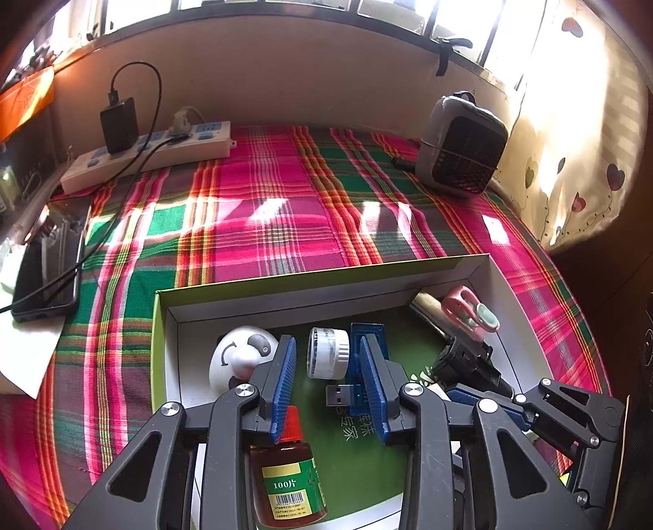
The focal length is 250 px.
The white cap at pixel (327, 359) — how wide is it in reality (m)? 0.020 metres
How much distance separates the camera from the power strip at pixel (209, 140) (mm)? 240 millimetres
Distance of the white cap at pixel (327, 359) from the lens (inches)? 4.6 inches
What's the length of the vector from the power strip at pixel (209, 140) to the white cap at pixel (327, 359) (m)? 0.271 metres
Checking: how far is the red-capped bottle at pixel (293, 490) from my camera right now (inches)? 2.8 inches
